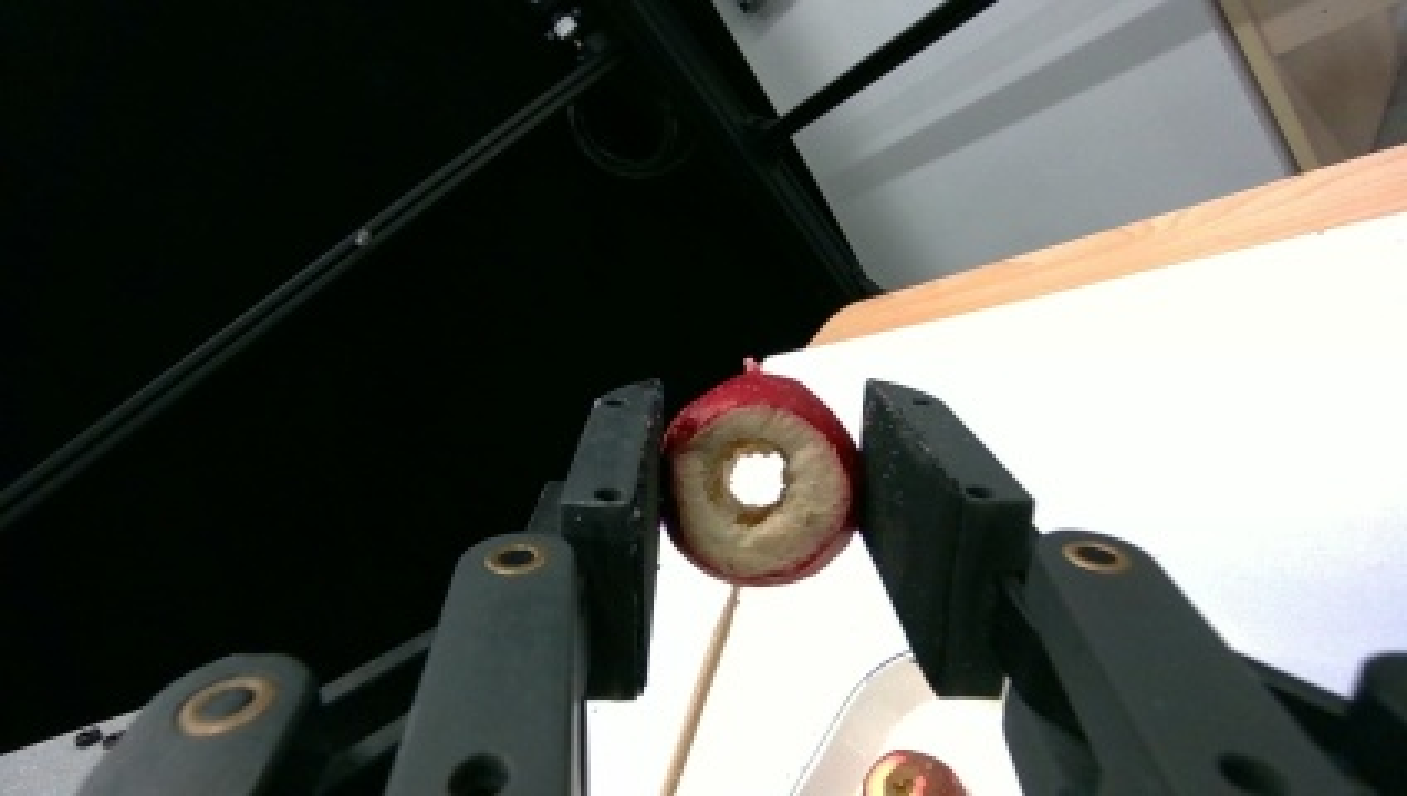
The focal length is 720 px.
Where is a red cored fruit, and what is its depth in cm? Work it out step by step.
Location: (758, 542)
Edge pixels: (684, 410), (832, 558)
Span in the image = √((832 - 684)² + (558 - 410)²) = 209 px
Real span ≈ 2.6 cm
Depth = focal length × real span / span in the image = 720 × 2.6 / 209 = 9.0 cm
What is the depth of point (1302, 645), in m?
0.189
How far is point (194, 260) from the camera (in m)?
1.159
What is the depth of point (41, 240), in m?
1.058
